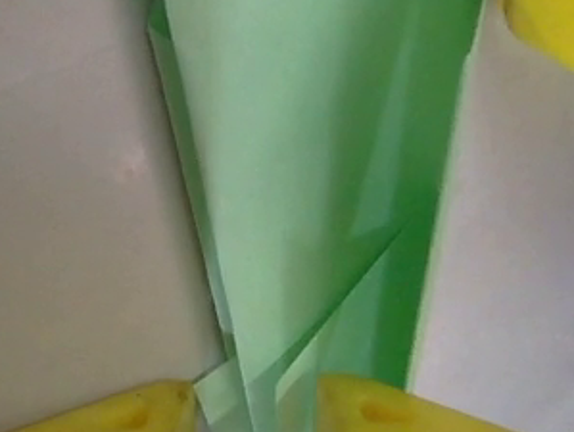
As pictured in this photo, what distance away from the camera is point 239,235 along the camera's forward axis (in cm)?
9.1

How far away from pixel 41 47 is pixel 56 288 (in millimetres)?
25

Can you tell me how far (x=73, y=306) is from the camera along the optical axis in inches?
3.14

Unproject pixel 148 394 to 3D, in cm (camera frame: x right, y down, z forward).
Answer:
(-1.6, 2.0, 8.6)

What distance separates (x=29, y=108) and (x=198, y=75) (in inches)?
0.74

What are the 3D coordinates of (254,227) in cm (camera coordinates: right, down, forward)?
(-0.4, 0.1, 9.3)

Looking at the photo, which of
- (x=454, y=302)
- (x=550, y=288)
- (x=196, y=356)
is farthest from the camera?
(x=550, y=288)

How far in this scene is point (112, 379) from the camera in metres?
0.086

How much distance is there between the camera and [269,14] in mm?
83

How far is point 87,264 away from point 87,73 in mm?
20

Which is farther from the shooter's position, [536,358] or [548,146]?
[536,358]

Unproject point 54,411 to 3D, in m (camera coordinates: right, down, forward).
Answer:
(-0.025, 0.021, 0.083)

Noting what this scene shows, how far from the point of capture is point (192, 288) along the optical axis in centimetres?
9.0

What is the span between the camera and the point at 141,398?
3.34 inches

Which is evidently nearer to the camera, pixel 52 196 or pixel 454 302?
pixel 52 196

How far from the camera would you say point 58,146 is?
0.237ft

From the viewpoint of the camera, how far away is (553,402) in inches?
6.70

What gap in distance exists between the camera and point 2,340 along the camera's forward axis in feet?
0.248

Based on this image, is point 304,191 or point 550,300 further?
point 550,300

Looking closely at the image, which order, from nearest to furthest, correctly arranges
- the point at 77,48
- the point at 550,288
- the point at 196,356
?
the point at 77,48
the point at 196,356
the point at 550,288

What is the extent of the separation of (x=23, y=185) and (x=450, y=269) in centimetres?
7.6

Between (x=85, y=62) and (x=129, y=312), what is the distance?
0.095ft
